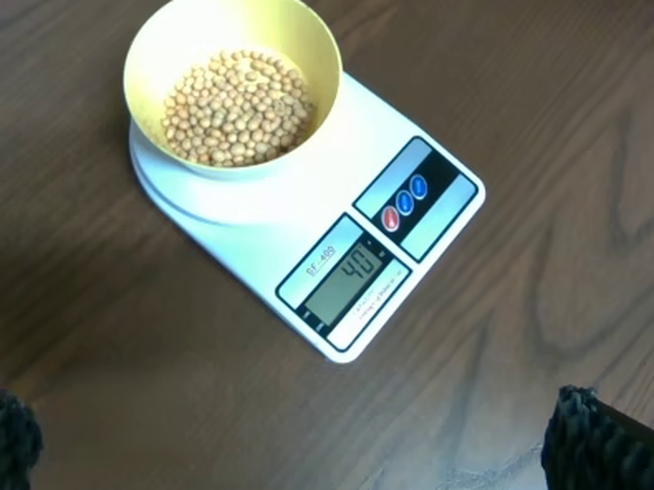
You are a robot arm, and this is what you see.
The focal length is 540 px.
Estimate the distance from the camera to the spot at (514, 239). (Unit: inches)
14.2 in
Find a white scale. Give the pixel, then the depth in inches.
(257, 254), 12.6 in
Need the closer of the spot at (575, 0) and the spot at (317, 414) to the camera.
The spot at (317, 414)
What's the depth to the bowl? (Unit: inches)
12.0 in
